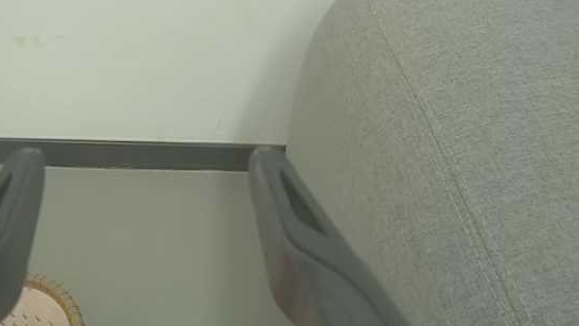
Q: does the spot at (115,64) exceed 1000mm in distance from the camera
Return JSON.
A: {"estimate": false}
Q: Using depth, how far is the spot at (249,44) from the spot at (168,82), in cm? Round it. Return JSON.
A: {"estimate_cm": 11}
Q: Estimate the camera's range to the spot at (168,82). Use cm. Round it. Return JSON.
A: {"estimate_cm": 63}
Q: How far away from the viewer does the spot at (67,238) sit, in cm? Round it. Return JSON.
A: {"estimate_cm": 62}
